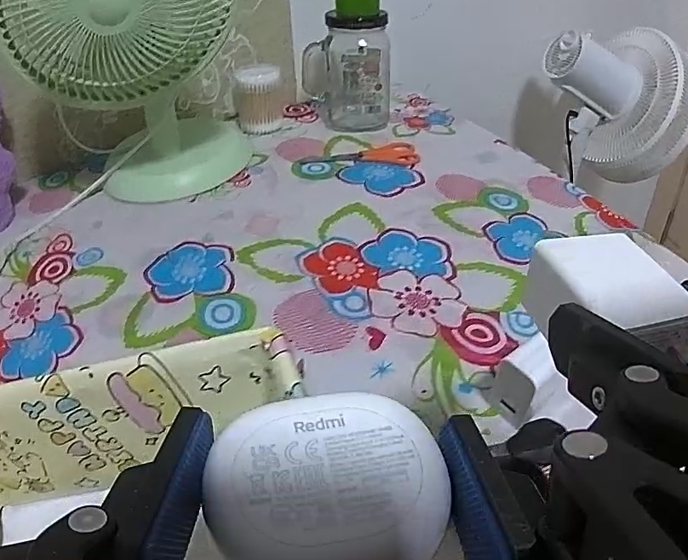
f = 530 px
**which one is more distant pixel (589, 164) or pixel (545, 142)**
My answer is pixel (545, 142).

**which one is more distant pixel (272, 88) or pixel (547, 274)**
My answer is pixel (272, 88).

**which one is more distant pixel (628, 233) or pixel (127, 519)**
My answer is pixel (628, 233).

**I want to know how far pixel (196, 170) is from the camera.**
Depth: 0.510m.

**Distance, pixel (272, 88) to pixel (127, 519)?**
I get 0.580m.

